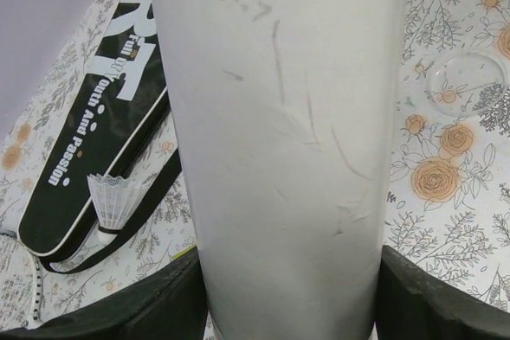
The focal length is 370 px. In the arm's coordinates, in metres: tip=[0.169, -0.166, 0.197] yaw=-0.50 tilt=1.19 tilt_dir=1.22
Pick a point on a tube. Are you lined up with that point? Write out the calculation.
Tube: at (280, 66)
Where the gripper would land if lowered straight down: (296, 253)
Offset right in the picture ≈ 0.027 m, after correcting for the viewing angle (in raw pixels, the point is left of the landing spot)
Offset up in the picture ≈ 0.023 m
Picture right, in the arm's axes = (cos(yaw), sin(yaw)) = (cos(-0.50), sin(-0.50)) = (0.878, -0.479)
Picture up, in the arm's axes = (-sin(yaw), cos(yaw)) = (0.479, 0.878)
Move = offset right × picture right + offset up × picture up = 0.027 × (0.878, -0.479) + 0.023 × (0.479, 0.878) = (0.035, 0.007) m
Target = tip + move = (0.169, -0.166) + (0.035, 0.007) = (0.204, -0.159) m
Length of the move = √(0.035² + 0.007²) = 0.036 m
Lined up (within 0.02 m)? 0.036 ≥ 0.02, so no
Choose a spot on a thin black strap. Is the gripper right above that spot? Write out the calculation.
Thin black strap: at (169, 174)
Where the gripper would land if lowered straight down: (296, 253)
Offset right in the picture ≈ -0.227 m
Offset up in the picture ≈ 0.132 m
Picture right, in the arm's axes = (cos(yaw), sin(yaw)) = (cos(-0.50), sin(-0.50)) = (0.878, -0.479)
Picture up, in the arm's axes = (-sin(yaw), cos(yaw)) = (0.479, 0.878)
Move = offset right × picture right + offset up × picture up = -0.227 × (0.878, -0.479) + 0.132 × (0.479, 0.878) = (-0.136, 0.225) m
Target = tip + move = (0.169, -0.166) + (-0.136, 0.225) = (0.033, 0.059) m
Length of the move = √((-0.136)² + 0.225²) = 0.263 m
Lined up (within 0.02 m)? 0.263 ≥ 0.02, so no
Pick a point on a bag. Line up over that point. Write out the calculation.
Bag: at (120, 107)
Where the gripper would land if lowered straight down: (296, 253)
Offset right in the picture ≈ -0.302 m
Offset up in the picture ≈ 0.227 m
Picture right, in the arm's axes = (cos(yaw), sin(yaw)) = (cos(-0.50), sin(-0.50)) = (0.878, -0.479)
Picture up, in the arm's axes = (-sin(yaw), cos(yaw)) = (0.479, 0.878)
Move = offset right × picture right + offset up × picture up = -0.302 × (0.878, -0.479) + 0.227 × (0.479, 0.878) = (-0.156, 0.344) m
Target = tip + move = (0.169, -0.166) + (-0.156, 0.344) = (0.013, 0.178) m
Length of the move = √((-0.156)² + 0.344²) = 0.378 m
Lined up before the move (within 0.02 m)? 0.378 ≥ 0.02, so no
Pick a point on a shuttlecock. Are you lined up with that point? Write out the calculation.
Shuttlecock: at (118, 193)
Where the gripper would land if lowered straight down: (296, 253)
Offset right in the picture ≈ -0.275 m
Offset up in the picture ≈ 0.107 m
Picture right, in the arm's axes = (cos(yaw), sin(yaw)) = (cos(-0.50), sin(-0.50)) = (0.878, -0.479)
Picture up, in the arm's axes = (-sin(yaw), cos(yaw)) = (0.479, 0.878)
Move = offset right × picture right + offset up × picture up = -0.275 × (0.878, -0.479) + 0.107 × (0.479, 0.878) = (-0.190, 0.226) m
Target = tip + move = (0.169, -0.166) + (-0.190, 0.226) = (-0.021, 0.060) m
Length of the move = √((-0.190)² + 0.226²) = 0.295 m
Lined up (within 0.02 m)? 0.295 ≥ 0.02, so no
